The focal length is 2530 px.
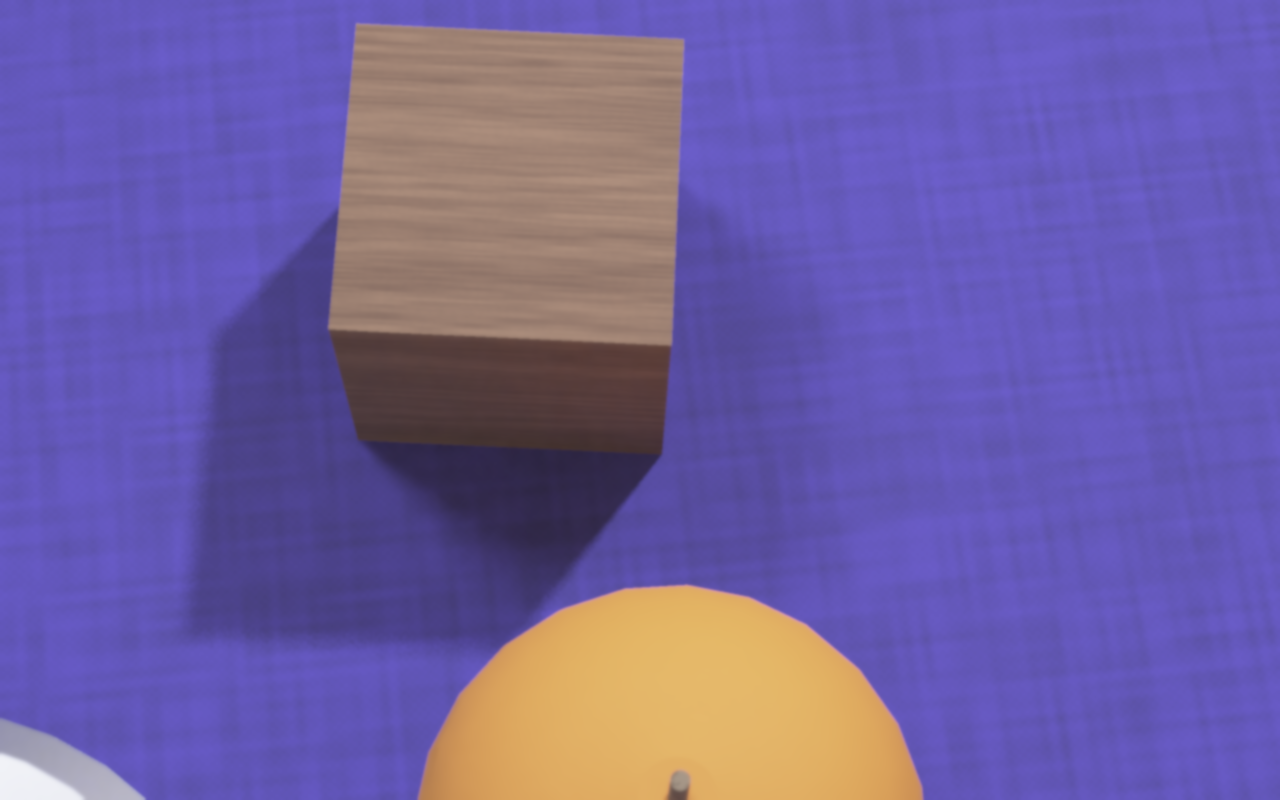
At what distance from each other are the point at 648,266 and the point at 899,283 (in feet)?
0.21

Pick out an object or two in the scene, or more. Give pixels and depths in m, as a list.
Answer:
- block (508, 238): 0.352 m

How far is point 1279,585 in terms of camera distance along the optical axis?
386 mm

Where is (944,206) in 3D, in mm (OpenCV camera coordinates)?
(49, -31, 406)

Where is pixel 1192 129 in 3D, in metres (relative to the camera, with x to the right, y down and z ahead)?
(0.090, -0.044, 0.411)

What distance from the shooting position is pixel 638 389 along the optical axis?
364 mm

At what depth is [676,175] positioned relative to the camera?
13.99 inches

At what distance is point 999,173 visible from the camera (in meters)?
0.41

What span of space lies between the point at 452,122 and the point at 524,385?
0.128 ft

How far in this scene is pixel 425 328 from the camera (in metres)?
0.35

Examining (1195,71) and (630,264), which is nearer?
(630,264)

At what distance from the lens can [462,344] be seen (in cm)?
35.0

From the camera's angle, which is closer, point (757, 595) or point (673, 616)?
point (673, 616)

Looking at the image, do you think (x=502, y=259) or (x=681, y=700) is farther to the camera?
(x=502, y=259)

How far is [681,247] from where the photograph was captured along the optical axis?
1.321ft

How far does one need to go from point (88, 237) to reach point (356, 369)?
6.6 cm

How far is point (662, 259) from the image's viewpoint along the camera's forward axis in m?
0.35

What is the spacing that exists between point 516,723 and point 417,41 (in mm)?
103
